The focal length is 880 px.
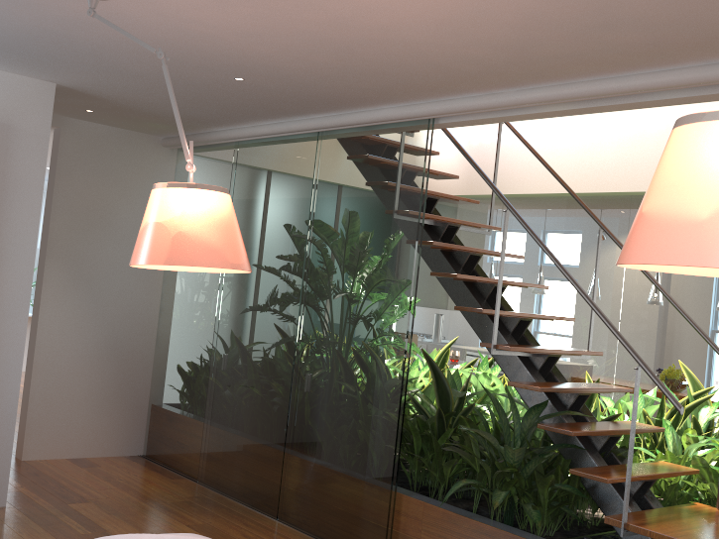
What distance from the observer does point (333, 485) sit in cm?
476

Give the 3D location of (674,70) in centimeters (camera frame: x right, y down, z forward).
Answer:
(119, -75, 332)

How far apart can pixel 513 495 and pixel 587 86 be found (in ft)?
6.20

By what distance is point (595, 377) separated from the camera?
6454 millimetres

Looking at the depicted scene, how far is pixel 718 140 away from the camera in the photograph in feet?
4.18

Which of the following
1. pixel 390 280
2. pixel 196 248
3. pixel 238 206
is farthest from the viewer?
pixel 238 206

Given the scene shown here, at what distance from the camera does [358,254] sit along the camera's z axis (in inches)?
188

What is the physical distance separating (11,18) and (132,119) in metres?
2.20

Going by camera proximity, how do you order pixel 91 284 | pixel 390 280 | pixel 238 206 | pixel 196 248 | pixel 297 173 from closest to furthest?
1. pixel 196 248
2. pixel 390 280
3. pixel 297 173
4. pixel 238 206
5. pixel 91 284

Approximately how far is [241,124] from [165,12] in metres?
2.26

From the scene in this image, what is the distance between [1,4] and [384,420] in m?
2.61

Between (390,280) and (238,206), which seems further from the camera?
(238,206)

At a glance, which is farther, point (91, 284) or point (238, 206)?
point (91, 284)

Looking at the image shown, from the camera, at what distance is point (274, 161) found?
5.49 metres

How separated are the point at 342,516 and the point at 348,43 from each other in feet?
8.26

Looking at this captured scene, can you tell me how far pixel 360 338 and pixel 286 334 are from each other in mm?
673

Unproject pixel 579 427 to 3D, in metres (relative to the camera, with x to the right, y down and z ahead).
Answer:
(1.02, 0.73, 4.10)

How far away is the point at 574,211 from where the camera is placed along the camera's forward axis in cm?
673

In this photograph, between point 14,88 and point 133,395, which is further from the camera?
point 133,395

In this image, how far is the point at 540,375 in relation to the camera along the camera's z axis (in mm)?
4492

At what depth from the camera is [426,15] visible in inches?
119

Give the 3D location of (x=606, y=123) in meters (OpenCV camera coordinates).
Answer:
(1.80, -1.07, 6.41)

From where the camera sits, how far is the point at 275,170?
5.47 m
